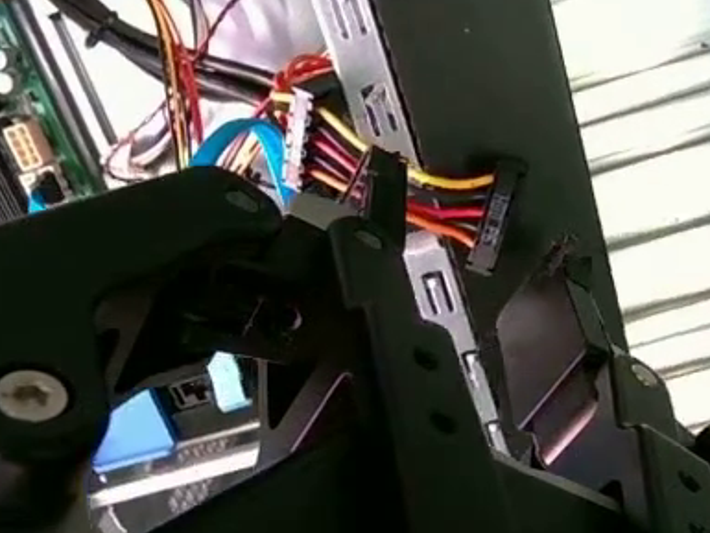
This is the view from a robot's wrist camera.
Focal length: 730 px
Compared with point (x=253, y=235), is point (x=157, y=153) farther from the camera? Answer: Yes
Compared with point (x=404, y=290), is point (x=519, y=517) farther from the camera? Answer: No
Compared with point (x=329, y=319), is point (x=111, y=452) farther from the camera? Answer: Yes
Could you estimate how far point (x=369, y=345) is from the camera? A rough figure will do. Answer: Approx. 9 cm
Point (x=253, y=235) is how far from point (x=157, y=153)? A rough figure will do. Answer: Approx. 23 cm
